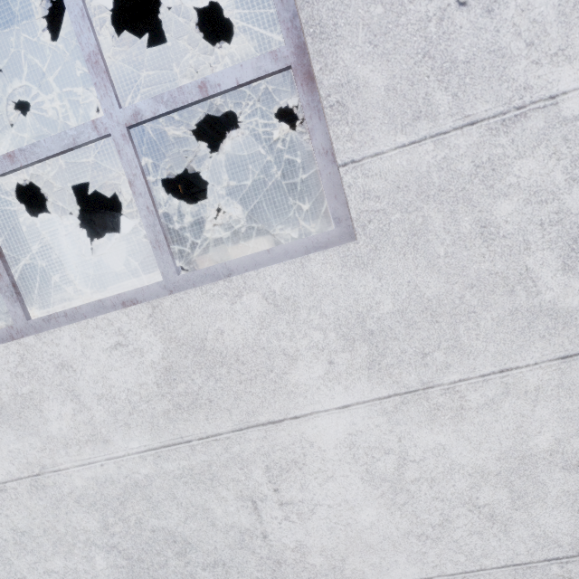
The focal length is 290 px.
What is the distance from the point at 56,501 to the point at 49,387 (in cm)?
88

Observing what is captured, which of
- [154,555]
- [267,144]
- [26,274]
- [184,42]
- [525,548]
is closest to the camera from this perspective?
[525,548]

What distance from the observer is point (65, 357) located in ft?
6.18

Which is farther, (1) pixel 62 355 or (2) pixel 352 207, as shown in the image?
(1) pixel 62 355

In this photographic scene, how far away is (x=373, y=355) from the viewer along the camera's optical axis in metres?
1.72

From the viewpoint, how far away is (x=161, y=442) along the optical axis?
1.93 m

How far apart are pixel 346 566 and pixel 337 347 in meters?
1.57

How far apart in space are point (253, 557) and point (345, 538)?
66cm

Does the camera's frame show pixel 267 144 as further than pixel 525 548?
Yes

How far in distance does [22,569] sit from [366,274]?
11.0ft

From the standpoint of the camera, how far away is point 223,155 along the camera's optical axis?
10227 millimetres

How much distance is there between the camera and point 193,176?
11.2m

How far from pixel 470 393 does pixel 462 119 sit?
1.52m

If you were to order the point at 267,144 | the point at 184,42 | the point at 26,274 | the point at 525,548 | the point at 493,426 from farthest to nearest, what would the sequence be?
the point at 267,144, the point at 26,274, the point at 184,42, the point at 525,548, the point at 493,426

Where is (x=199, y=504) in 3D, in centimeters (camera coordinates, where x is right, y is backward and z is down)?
(-62, -199, 147)

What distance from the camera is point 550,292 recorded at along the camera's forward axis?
159cm

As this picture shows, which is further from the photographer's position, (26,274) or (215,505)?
(26,274)

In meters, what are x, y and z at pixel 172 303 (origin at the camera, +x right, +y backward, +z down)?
(-0.71, -1.77, 0.09)

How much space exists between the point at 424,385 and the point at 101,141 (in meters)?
2.44

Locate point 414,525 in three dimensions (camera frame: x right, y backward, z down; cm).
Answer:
(81, -188, 153)

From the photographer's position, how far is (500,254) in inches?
62.0

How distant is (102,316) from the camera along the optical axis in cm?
181

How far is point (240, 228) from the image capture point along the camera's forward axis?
1778 cm
